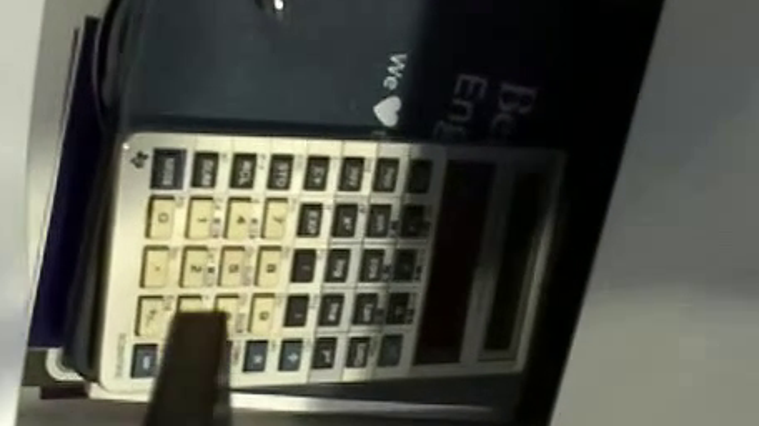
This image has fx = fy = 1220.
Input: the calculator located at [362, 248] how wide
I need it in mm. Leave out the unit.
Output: 70
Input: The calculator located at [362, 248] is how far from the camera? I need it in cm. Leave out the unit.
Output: 33.6
